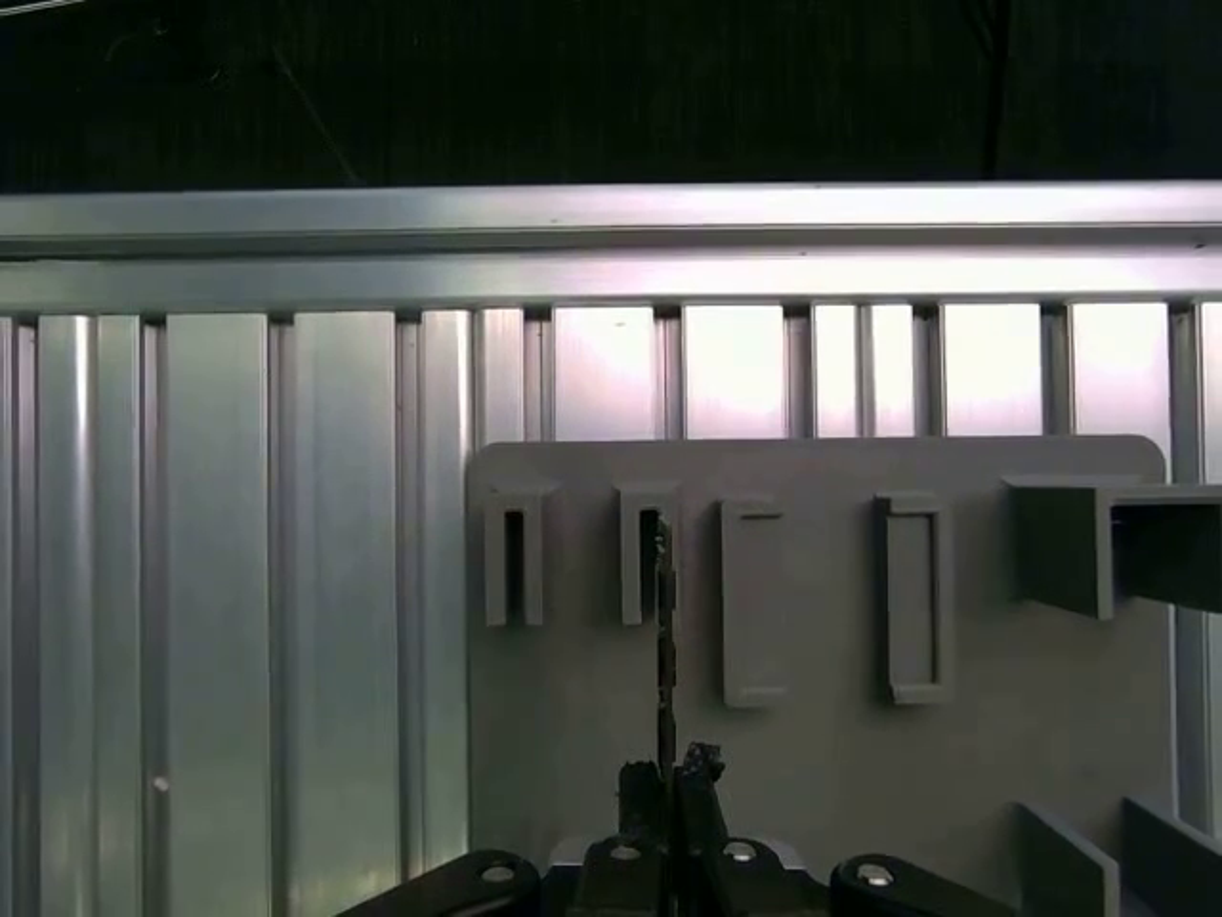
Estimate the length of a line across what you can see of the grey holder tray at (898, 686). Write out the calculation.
Actual span: about 21.0 cm
Opposite edges: (470, 677), (1169, 677)
Span in pixels = 1169 - 470 = 699 px
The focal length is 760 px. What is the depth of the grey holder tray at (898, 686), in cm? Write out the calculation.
Distance = focal length * actual span / span in pixels = 760 * 21.0 / 699 = 22.8 cm
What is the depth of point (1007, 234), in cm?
23.2
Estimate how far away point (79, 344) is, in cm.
23.1
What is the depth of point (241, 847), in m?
0.229
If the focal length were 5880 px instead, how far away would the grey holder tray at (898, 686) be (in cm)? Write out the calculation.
Distance = focal length * actual span / span in pixels = 5880 * 21.0 / 699 = 176.7 cm
